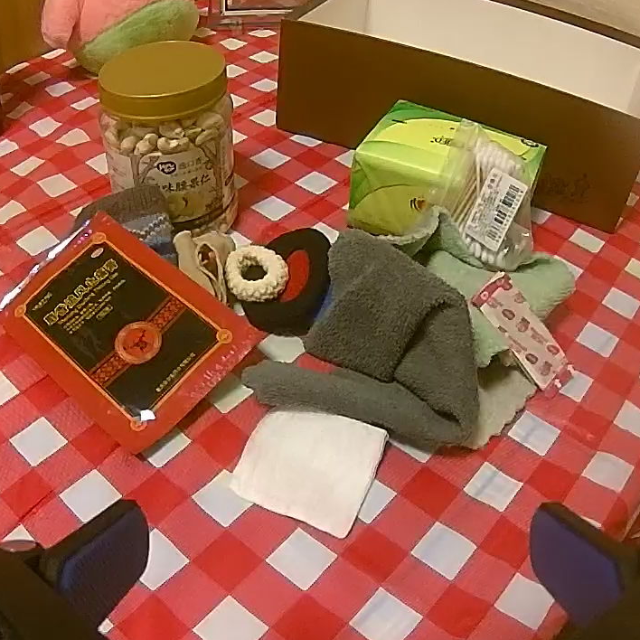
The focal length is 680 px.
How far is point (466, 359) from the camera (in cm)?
36.7
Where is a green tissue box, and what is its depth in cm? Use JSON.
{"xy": [400, 159], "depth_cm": 47.4}
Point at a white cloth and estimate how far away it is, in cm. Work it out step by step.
Pixel: (309, 465)
Edge pixels: (250, 439), (370, 487)
Span in the image = √((370 − 250)² + (487 − 439)²) = 129 px
True span ≈ 7.4 cm
Distance = focal length × true span ÷ span in the image = 680 × 7.4 ÷ 129 = 39.0 cm
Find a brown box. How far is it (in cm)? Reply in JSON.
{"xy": [349, 45], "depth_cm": 54.4}
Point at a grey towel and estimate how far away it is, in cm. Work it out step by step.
Pixel: (394, 326)
Edge pixels: (349, 417), (442, 281)
Span in the image = √((442 − 349)² + (417 − 281)²) = 165 px
True span ≈ 9.3 cm
Distance = focal length × true span ÷ span in the image = 680 × 9.3 ÷ 165 = 38.3 cm
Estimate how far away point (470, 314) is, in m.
0.367
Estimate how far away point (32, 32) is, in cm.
69.6
